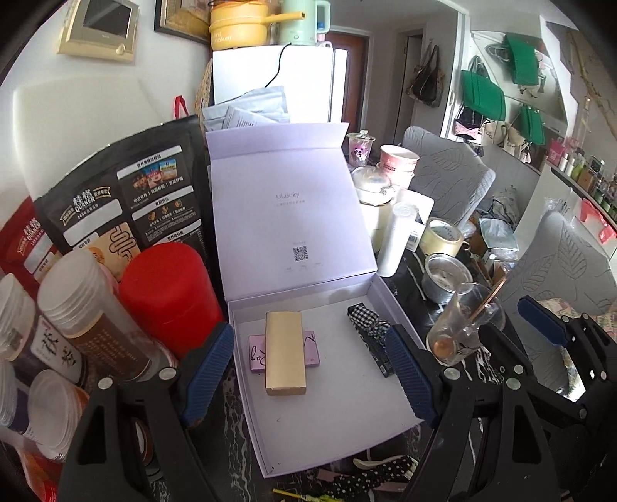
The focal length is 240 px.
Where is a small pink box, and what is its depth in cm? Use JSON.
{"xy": [313, 350], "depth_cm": 29.3}
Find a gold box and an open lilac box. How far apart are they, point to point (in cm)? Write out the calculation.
Gold box: at (284, 352), depth ≈ 24.9 cm
Open lilac box: at (328, 433), depth ≈ 22.6 cm
Gap in the image plane ≈ 11.3 cm
Depth gap = 24.9 − 22.6 = 2.3 cm
Straight-line distance = √(gap in the image plane² + depth gap²) = √(11.3² + 2.3²) = 11.5 cm
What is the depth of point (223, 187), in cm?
32.3
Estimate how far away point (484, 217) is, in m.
1.472
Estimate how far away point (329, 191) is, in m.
0.354
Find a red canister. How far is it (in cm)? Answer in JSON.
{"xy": [170, 297], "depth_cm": 18.9}
